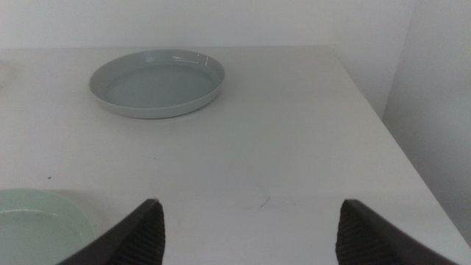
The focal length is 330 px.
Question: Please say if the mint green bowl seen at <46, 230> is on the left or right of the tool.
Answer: I'm going with left.

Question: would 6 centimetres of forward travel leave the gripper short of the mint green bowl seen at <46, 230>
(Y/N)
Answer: Y

